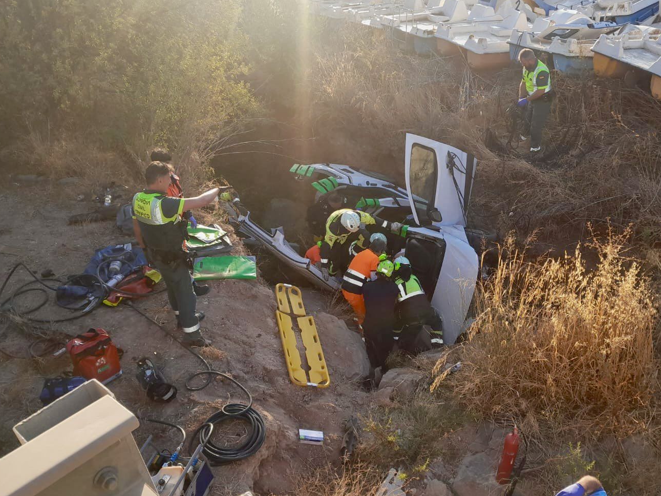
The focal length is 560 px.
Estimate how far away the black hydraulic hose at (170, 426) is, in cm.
426.6
